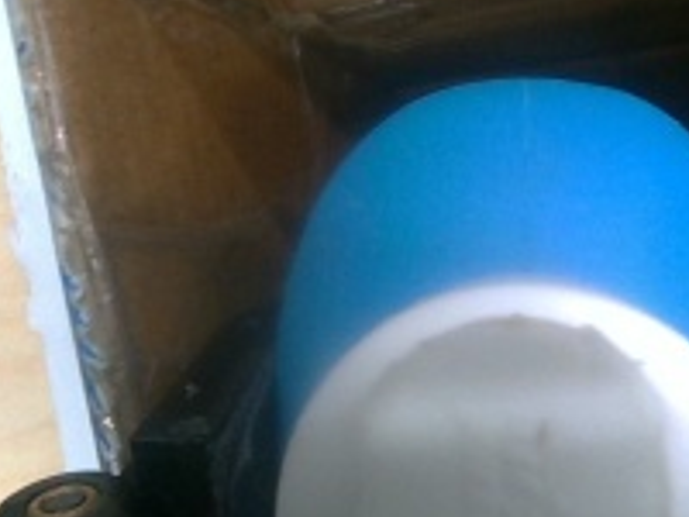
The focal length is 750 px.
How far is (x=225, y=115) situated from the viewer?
9.5 cm

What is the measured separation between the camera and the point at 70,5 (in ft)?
0.224

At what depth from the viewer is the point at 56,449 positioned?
0.973 feet

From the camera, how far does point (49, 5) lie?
66mm

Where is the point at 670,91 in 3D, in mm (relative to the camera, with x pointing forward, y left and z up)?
(206, -93, 48)

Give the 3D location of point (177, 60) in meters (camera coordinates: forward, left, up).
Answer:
(0.084, 0.018, 0.021)

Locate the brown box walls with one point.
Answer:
(187, 198)

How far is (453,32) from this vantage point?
0.168 metres

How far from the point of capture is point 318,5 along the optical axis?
0.124m

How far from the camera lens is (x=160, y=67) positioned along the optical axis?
3.17 inches

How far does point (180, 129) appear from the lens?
8.4cm
